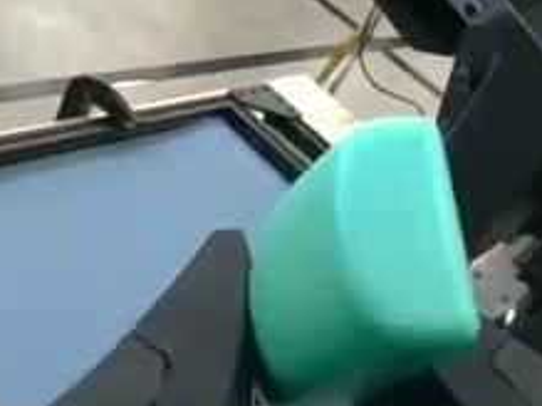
Input: Is the spot at <139, 258> more remote from the camera than the spot at <68, 45>?
Output: No.
Input: Would you say the spot at <409, 100> sits under 1.6 m away from the camera?
Output: No.
Input: As seen in the photo, which lies farther from the camera: the spot at <164, 325> or the spot at <384, 102>?
Output: The spot at <384, 102>.
Input: If you measured straight from the spot at <164, 325> to the spot at <68, 45> with a ruler, what would you get?
Output: 2.45 m.
Input: how much deeper in the frame is the spot at <320, 55> than the spot at <154, 50>
Output: 0.41 m.
Input: So how far is the spot at <139, 258> from the spot at <154, 50>?
Output: 2.04 m.
